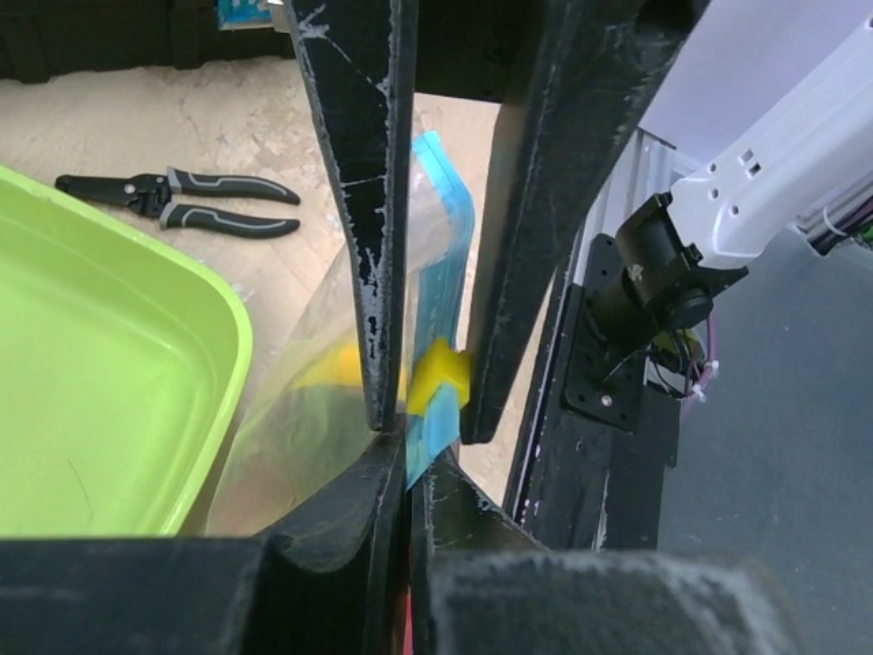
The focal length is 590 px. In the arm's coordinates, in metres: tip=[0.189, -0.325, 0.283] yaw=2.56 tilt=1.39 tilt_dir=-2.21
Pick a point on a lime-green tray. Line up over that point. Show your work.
Lime-green tray: pixel (57, 340)
Going straight down, the gripper lands at: (416, 427)
Error right in the image ≈ -0.179 m
Error up in the image ≈ 0.138 m
Image right, in the arm's axes = (cos(yaw), sin(yaw)) = (cos(2.56), sin(2.56)) = (-0.836, 0.549)
Image up, in the arm's axes = (-sin(yaw), cos(yaw)) = (-0.549, -0.836)
Move = error right * image right + error up * image up = -0.179 * (-0.836, 0.549) + 0.138 * (-0.549, -0.836) = (0.074, -0.214) m
Target = tip + move = (0.189, -0.325) + (0.074, -0.214) = (0.263, -0.539) m
Length of the move = sqrt(0.074^2 + (-0.214)^2) = 0.226 m
Already lined up (within 0.02 m)? 0.226 >= 0.02, so no
